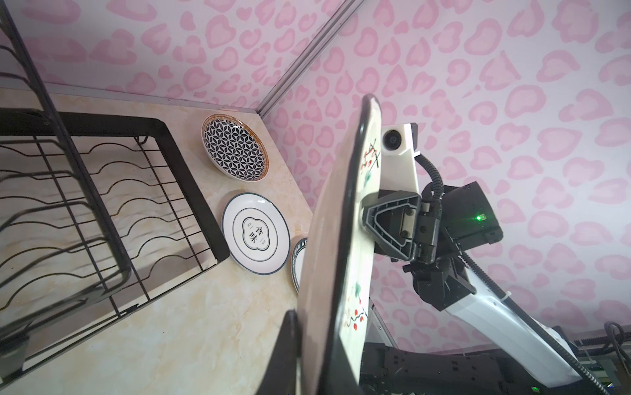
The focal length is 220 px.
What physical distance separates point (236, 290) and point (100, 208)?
352 millimetres

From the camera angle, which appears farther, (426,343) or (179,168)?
(426,343)

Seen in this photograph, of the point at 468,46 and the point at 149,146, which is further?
the point at 468,46

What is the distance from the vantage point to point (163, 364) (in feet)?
1.06

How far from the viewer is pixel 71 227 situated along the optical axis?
314 millimetres

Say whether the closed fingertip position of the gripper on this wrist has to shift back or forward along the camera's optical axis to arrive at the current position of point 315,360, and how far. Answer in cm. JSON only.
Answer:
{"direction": "back", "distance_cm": 3.0}

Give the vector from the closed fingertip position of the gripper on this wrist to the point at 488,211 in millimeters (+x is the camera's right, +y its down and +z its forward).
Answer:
(211, -35, 161)

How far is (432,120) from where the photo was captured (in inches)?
24.09

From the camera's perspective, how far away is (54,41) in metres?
0.35

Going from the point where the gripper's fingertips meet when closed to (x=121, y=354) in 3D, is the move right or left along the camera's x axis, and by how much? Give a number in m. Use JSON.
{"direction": "left", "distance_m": 0.253}

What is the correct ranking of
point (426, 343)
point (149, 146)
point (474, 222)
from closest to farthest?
point (474, 222) < point (149, 146) < point (426, 343)

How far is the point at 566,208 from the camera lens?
520 mm

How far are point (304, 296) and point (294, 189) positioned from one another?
2.250 feet

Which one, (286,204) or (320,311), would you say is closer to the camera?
(320,311)

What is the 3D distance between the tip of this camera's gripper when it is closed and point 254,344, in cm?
42.0

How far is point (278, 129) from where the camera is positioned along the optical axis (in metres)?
0.85

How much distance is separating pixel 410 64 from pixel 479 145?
0.28 meters

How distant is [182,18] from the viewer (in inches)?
16.91

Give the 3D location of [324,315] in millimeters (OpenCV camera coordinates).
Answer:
(5, 35, 69)

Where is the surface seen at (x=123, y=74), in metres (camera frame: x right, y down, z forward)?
(-0.383, -0.239, 0.456)

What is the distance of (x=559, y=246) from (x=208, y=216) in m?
0.82

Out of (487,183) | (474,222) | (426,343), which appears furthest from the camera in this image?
(426,343)

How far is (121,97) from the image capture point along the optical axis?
459mm

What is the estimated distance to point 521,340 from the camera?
0.961ft

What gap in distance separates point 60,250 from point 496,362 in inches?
27.10

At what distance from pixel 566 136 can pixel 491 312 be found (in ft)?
1.57

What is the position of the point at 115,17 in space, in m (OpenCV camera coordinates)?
(-0.324, -0.283, 0.371)
